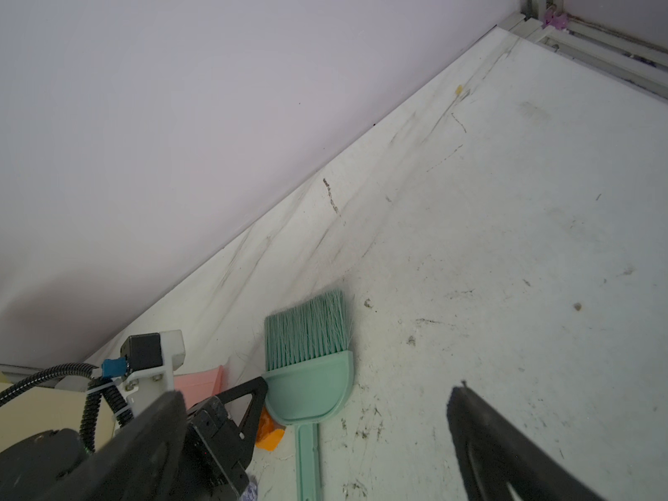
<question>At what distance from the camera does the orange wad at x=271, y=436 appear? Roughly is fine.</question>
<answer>about 11 inches</answer>
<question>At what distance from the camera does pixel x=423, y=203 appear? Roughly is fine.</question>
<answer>about 12 inches</answer>
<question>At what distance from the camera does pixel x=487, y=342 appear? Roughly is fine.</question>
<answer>about 9 inches</answer>
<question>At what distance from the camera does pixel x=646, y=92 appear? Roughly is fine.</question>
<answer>about 10 inches</answer>
